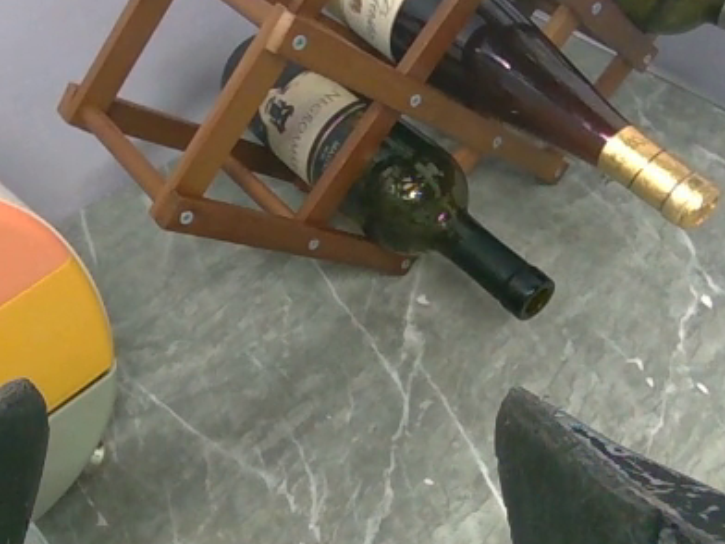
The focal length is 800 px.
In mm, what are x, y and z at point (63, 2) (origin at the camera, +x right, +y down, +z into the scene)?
(-205, -184, 538)

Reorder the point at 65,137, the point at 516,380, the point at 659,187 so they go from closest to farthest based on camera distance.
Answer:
the point at 659,187 → the point at 516,380 → the point at 65,137

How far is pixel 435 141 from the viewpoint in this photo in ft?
1.82

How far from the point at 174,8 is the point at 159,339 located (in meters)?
0.25

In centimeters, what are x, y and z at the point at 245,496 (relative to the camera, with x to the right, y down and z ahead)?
(-7.1, 13.4, 46.7)

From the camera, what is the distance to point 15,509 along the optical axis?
12.7cm

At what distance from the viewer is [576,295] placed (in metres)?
0.57

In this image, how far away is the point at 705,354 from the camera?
0.54 m

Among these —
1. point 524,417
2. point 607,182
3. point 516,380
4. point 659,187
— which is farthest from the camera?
point 607,182

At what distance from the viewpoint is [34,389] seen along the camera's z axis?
138 mm

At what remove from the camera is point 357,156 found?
0.48 metres

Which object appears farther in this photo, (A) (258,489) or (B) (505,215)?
(B) (505,215)

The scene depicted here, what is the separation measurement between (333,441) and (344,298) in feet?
0.38

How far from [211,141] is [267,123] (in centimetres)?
16.4

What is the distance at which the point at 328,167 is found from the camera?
482 mm

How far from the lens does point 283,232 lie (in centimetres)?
46.6

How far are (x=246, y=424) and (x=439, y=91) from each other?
0.774 ft

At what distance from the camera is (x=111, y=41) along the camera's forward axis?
448mm

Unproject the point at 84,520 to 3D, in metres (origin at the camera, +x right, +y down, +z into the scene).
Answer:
(-0.165, 0.147, 0.455)

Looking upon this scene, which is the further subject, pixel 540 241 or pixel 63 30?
pixel 540 241

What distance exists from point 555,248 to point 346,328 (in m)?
0.17

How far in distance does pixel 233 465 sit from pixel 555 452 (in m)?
0.39

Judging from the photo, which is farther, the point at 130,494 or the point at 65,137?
the point at 65,137
